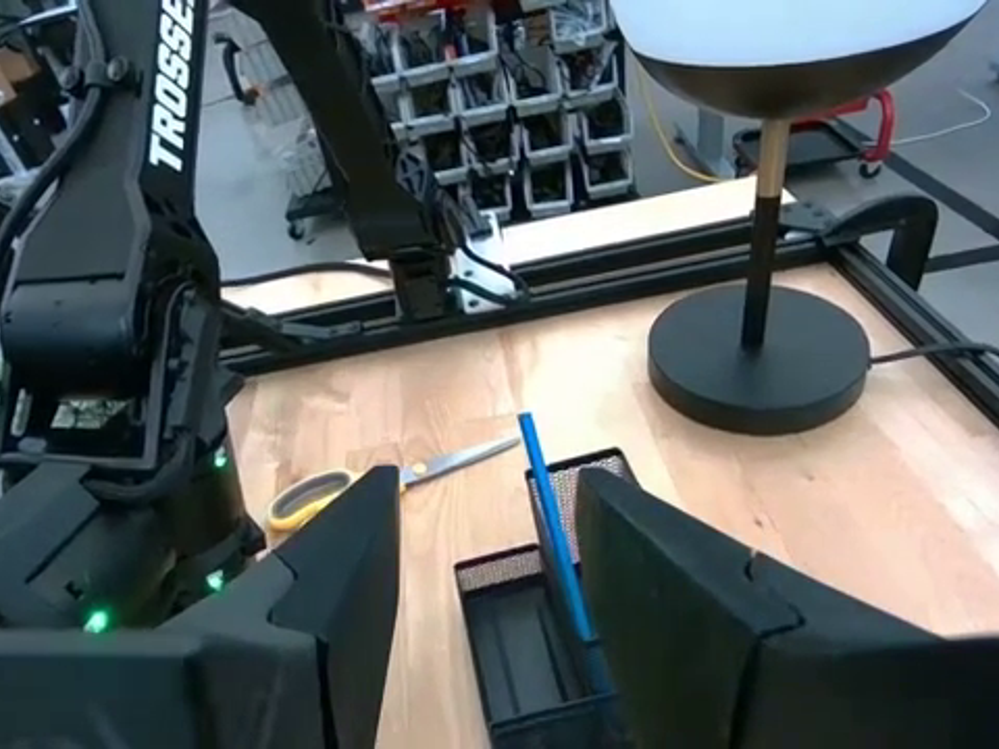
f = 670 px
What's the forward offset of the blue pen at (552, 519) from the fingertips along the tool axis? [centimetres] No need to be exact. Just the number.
20

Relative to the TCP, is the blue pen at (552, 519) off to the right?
yes

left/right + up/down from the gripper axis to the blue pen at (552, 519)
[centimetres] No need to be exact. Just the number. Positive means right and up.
6, -13

